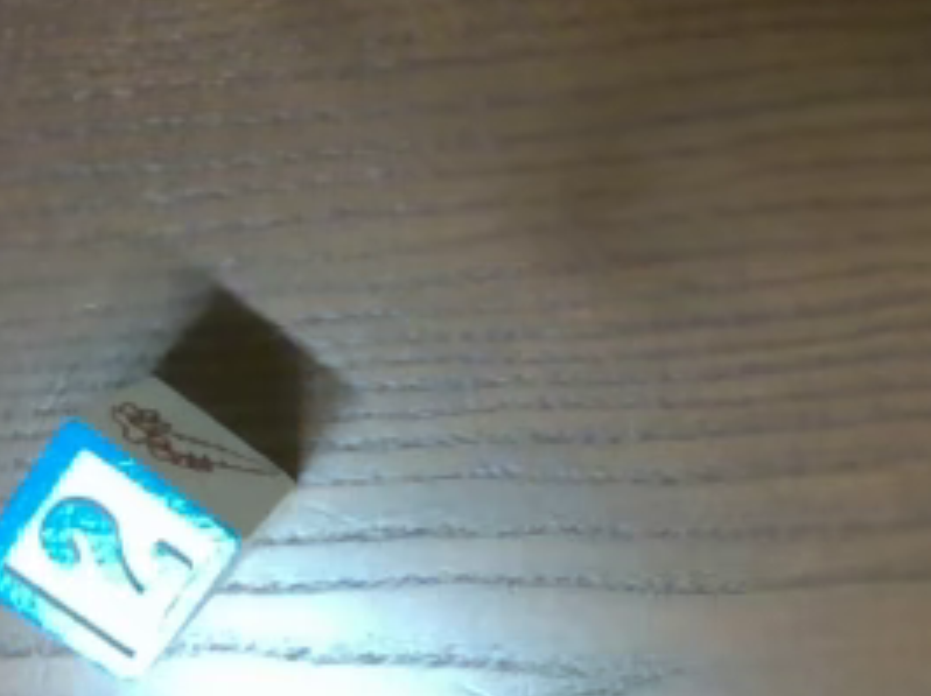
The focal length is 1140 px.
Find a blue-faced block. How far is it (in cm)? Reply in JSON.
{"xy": [110, 554], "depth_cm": 15.7}
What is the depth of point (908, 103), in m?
0.175
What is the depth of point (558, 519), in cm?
18.9
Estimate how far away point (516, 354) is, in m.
0.183
